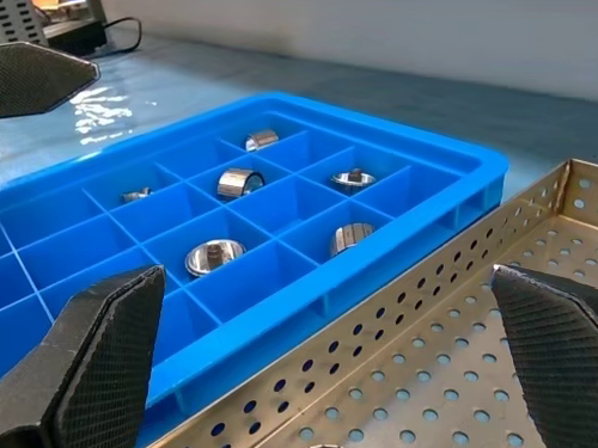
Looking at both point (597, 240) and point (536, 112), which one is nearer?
point (597, 240)

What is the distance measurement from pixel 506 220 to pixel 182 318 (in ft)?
0.623

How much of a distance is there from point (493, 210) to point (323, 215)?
0.306 ft

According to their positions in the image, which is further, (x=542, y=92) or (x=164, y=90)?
(x=164, y=90)

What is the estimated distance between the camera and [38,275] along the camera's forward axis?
0.265 metres

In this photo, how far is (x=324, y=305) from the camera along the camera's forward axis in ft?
0.670

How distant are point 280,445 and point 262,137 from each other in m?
0.261

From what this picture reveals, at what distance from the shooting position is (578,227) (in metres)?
0.305

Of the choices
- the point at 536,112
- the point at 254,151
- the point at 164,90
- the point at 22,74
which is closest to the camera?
the point at 22,74

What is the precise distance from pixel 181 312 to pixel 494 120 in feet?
1.186

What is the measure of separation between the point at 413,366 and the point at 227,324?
95 mm

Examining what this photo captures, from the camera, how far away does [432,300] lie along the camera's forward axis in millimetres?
251

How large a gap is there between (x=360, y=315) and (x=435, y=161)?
13.9 cm

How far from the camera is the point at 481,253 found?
271 millimetres

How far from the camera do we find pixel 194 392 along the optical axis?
0.554 feet

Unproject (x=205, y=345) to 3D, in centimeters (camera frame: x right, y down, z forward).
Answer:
(-3.5, 4.5, 17.4)

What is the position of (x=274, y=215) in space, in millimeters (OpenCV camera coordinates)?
(-16, -6, 314)

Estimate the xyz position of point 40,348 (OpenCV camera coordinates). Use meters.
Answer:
(-0.037, 0.018, 0.065)

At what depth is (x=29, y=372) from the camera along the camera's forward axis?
6.1 centimetres

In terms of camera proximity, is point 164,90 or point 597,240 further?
point 164,90

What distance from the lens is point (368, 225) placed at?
0.278 m

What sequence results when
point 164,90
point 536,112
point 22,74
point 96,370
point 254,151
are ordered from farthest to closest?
point 164,90, point 536,112, point 254,151, point 22,74, point 96,370

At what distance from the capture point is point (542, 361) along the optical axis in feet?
0.283
